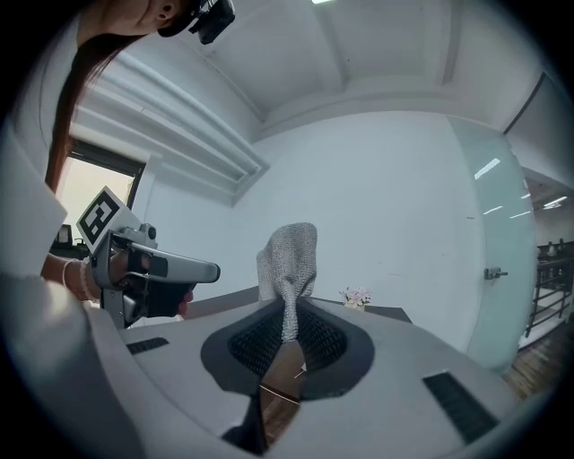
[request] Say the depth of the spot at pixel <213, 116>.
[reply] 0.842 m.
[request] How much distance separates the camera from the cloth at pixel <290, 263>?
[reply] 0.118 m.
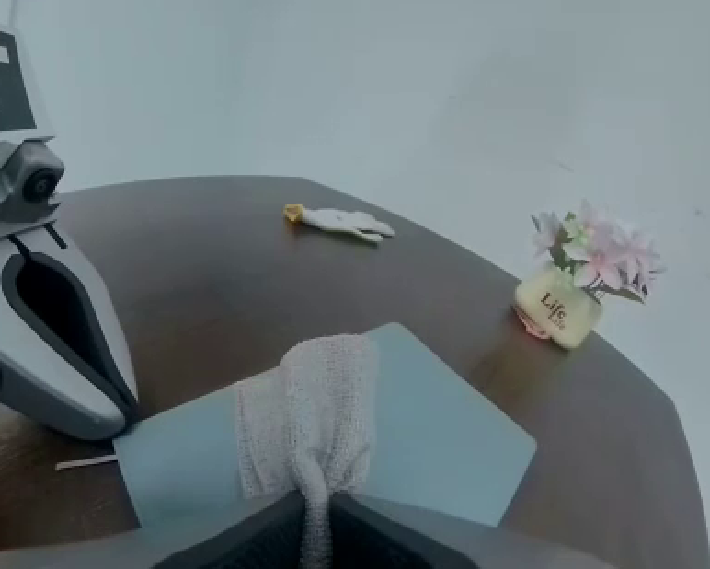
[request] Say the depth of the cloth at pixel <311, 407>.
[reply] 0.112 m.
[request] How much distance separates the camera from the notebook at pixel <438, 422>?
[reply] 0.165 m.
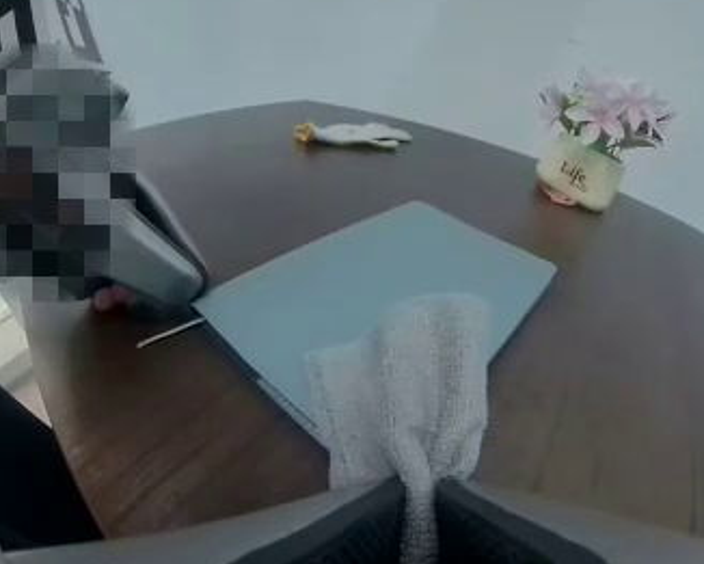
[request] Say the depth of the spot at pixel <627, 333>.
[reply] 0.194 m.
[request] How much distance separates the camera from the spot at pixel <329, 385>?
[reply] 0.141 m.
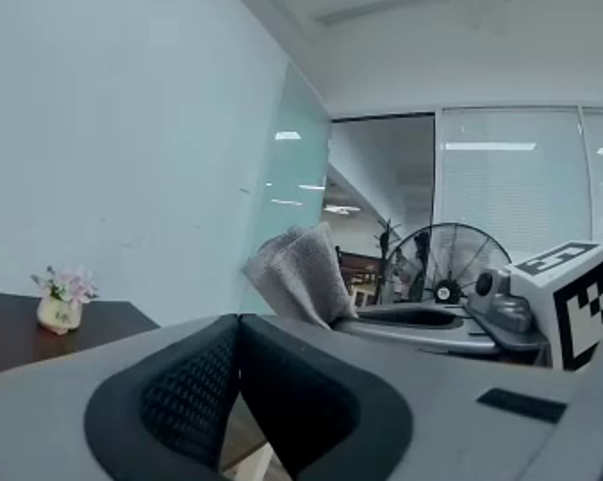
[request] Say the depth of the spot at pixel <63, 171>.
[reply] 0.697 m.
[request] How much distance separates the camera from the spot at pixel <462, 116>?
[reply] 2.109 m.
